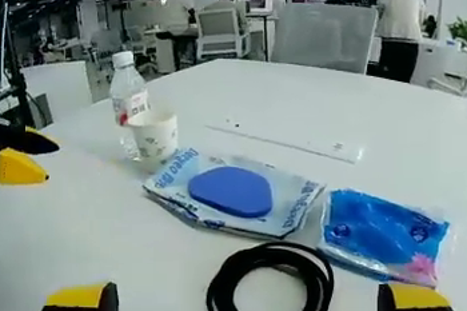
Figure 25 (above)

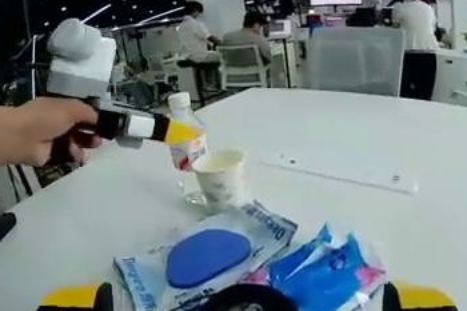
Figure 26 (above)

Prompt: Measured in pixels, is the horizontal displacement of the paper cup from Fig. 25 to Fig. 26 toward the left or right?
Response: right

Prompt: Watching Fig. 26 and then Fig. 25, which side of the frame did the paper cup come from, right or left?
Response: right

